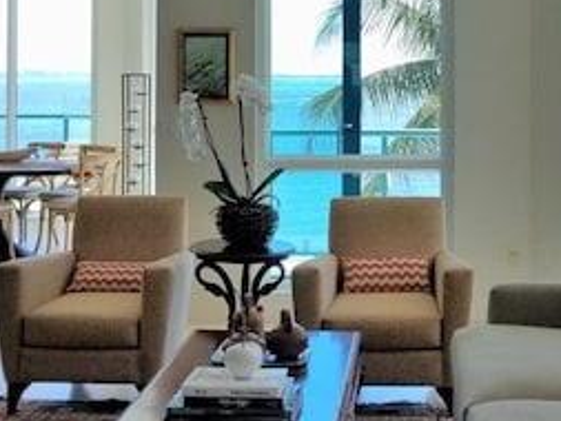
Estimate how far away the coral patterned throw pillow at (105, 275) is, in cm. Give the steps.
Edges: (70, 276), (144, 276)
Actual size ≈ 34.3 cm
Apparent size = 144 - 70 = 74 px
Focal length ≈ 950 px
Distance from the camera = focal length · actual size / apparent size = 950 · 34.3 / 74 = 440.3 cm
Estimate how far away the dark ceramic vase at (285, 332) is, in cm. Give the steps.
Edges: (286, 309), (286, 361)
Actual size ≈ 18.1 cm
Apparent size = 361 - 309 = 52 px
Distance from the camera = focal length · actual size / apparent size = 950 · 18.1 / 52 = 330.7 cm
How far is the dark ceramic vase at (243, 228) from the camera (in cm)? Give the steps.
Edges: (215, 225), (277, 225)
Actual size ≈ 24.0 cm
Apparent size = 277 - 215 = 62 px
Distance from the camera = focal length · actual size / apparent size = 950 · 24.0 / 62 = 367.7 cm
